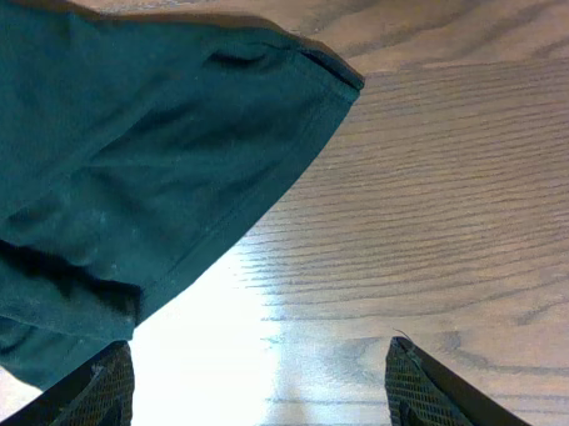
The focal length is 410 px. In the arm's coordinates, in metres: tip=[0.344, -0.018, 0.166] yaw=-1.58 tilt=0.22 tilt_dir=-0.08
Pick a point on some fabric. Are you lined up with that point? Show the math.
Fabric: pixel (86, 144)
Where the gripper would land: (253, 219)
Error right in the image ≈ -0.104 m
Error up in the image ≈ 0.048 m
Image right, in the arm's axes = (cos(yaw), sin(yaw)) = (cos(-1.58), sin(-1.58)) = (-0.009, -1.000)
Image up, in the arm's axes = (-sin(yaw), cos(yaw)) = (1.000, -0.009)
Move = error right × image right + error up × image up = -0.104 × (-0.009, -1.000) + 0.048 × (1.000, -0.009) = (0.049, 0.104) m
Goal = tip + move = (0.344, -0.018) + (0.049, 0.104) = (0.393, 0.086) m
Length of the move = √(0.049² + 0.104²) = 0.115 m
Lined up (within 0.02 m)? 0.115 ≥ 0.02, so no
